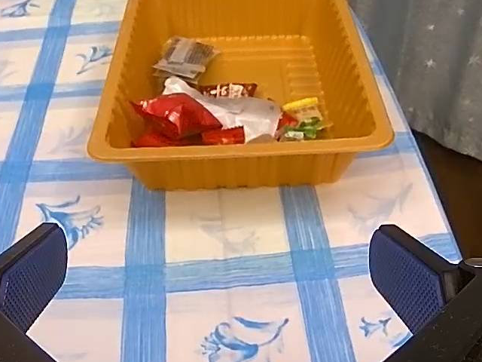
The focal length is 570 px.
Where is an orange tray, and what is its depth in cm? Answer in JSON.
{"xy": [337, 29], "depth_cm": 50.5}
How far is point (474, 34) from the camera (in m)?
1.244
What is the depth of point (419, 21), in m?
1.283
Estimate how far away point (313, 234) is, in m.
0.392
